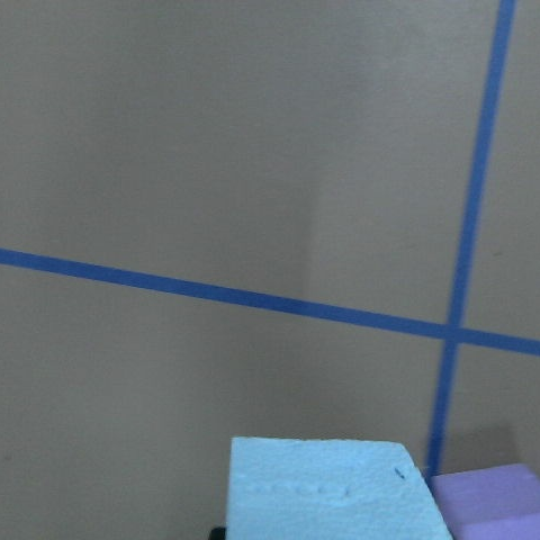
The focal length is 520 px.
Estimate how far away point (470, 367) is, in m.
0.338
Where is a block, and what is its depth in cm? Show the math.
Position in the image: (295, 489)
Edges: (228, 488), (428, 488)
Size in the image = 428 − 228 = 200 px
Real size ≈ 5.6 cm
Distance = focal length × real size / size in the image = 520 × 5.6 / 200 = 14.6 cm
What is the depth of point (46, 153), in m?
0.334
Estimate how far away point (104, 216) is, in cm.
33.6
